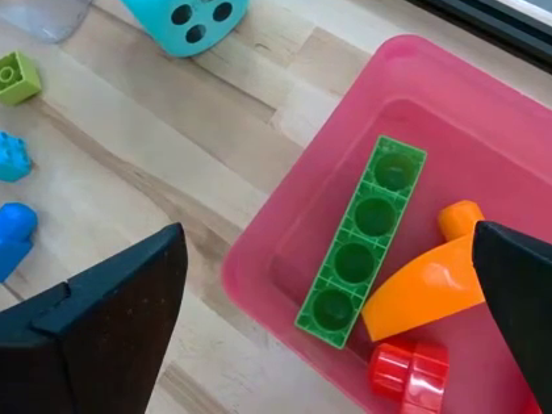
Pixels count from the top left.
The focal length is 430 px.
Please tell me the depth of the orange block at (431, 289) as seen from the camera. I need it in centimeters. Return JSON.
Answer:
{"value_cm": 24.5}
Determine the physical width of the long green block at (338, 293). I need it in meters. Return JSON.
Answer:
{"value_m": 0.031}
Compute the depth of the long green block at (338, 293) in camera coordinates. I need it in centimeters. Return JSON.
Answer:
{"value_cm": 25.2}
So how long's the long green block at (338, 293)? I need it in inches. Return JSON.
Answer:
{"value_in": 5.0}
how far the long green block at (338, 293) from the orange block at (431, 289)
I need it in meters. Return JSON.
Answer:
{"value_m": 0.054}
